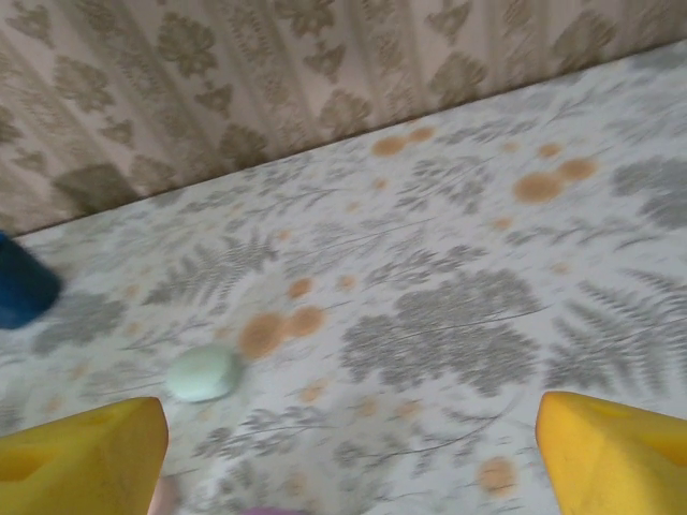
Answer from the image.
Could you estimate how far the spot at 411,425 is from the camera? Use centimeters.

around 28 centimeters

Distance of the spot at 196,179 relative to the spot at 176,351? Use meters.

around 0.29 meters

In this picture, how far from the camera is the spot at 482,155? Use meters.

around 0.44 meters

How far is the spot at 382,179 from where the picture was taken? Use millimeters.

around 459 millimeters

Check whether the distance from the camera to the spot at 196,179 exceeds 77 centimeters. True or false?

false

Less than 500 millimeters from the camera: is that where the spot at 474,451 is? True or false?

true

